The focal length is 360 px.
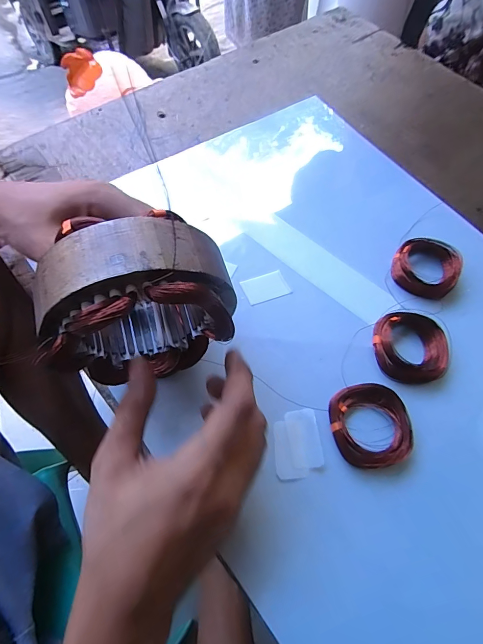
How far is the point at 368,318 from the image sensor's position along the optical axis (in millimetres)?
335

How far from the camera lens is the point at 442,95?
50.8 centimetres

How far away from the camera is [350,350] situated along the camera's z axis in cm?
31.6

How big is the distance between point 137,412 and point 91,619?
10.3 cm

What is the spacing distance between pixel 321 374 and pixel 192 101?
0.391m

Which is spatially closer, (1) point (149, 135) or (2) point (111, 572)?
(2) point (111, 572)

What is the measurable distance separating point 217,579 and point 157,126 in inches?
23.84

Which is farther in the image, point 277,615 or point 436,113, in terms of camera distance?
point 436,113

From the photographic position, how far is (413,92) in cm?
50.5

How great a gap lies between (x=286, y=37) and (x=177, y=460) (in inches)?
24.94

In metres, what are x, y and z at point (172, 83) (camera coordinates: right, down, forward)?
(-0.093, -0.321, 0.482)

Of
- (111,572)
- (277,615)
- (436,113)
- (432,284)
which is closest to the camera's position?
(111,572)

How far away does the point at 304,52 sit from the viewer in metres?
0.536

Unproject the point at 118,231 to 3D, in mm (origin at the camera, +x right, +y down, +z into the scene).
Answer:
(-65, -48, 190)

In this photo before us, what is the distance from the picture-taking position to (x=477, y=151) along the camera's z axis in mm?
460

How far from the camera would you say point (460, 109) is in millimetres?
497

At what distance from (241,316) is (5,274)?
302 mm

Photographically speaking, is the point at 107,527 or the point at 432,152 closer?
the point at 107,527

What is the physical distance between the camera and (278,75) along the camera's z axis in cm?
50.6

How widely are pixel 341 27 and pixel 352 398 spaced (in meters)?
0.607

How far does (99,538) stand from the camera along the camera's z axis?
188 mm

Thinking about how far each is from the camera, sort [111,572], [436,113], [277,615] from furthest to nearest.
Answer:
1. [436,113]
2. [277,615]
3. [111,572]

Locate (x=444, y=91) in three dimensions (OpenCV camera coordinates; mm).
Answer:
(291, -331, 514)
